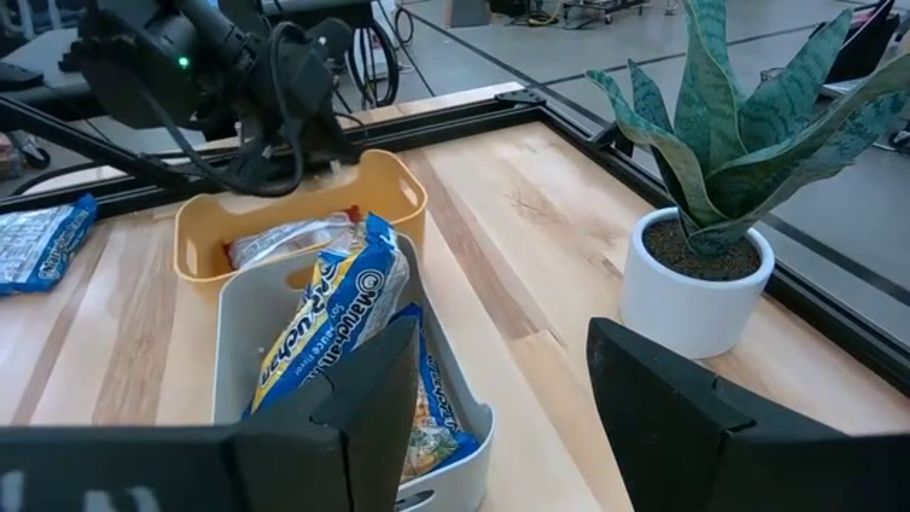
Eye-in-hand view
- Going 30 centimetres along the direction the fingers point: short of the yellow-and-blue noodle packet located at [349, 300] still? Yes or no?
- no
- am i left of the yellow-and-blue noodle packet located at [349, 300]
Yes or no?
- no
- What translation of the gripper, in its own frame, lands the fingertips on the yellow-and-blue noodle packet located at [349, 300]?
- left by 7.3 centimetres, down by 5.8 centimetres and forward by 14.0 centimetres
